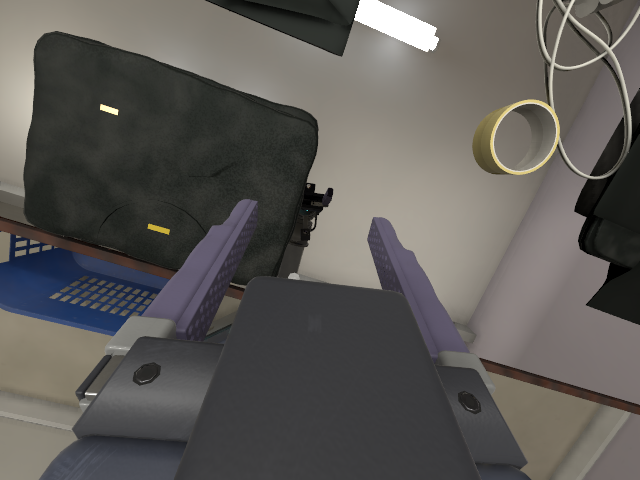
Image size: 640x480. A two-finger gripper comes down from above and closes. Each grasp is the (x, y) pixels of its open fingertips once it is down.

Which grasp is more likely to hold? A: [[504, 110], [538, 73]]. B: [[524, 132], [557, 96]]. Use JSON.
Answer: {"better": "B", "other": "finger_hits_object"}

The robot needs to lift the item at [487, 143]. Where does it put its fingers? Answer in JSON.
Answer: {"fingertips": [[515, 160], [515, 182]]}

